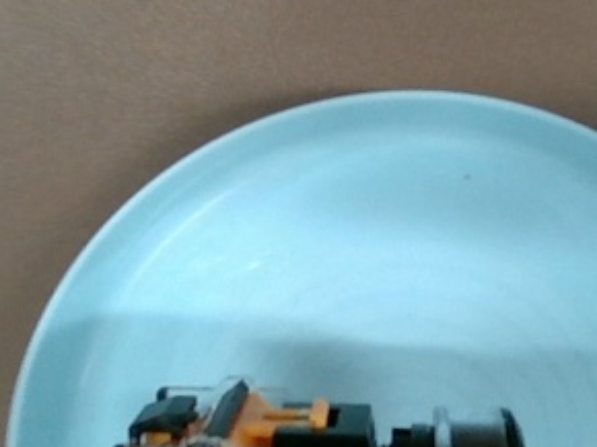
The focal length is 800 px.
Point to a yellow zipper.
not found

